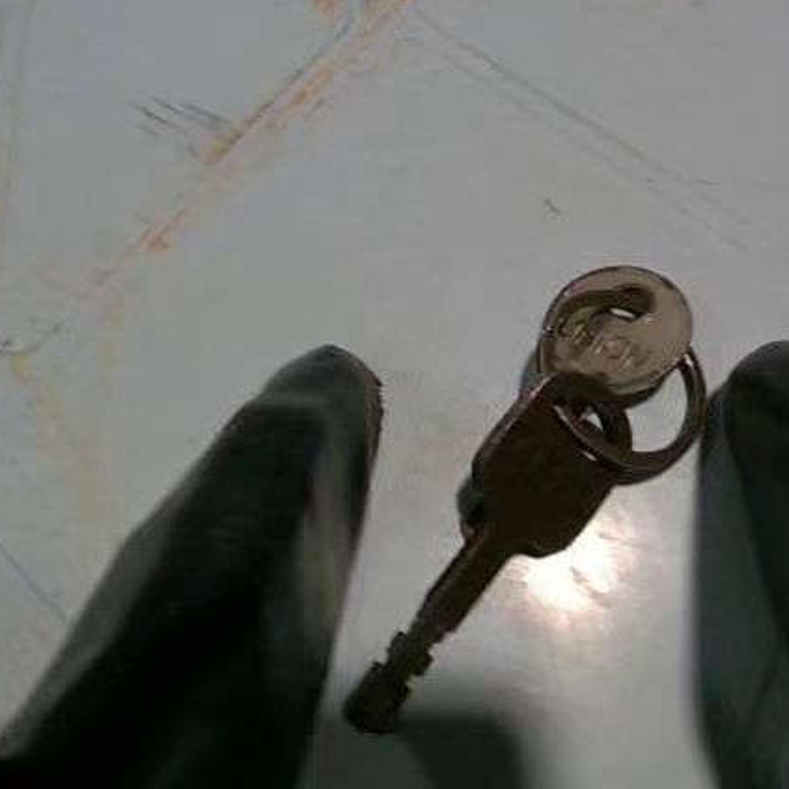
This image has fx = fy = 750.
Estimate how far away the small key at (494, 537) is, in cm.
9.2
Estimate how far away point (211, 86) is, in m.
0.13
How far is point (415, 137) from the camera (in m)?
0.12
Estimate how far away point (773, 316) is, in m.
0.11
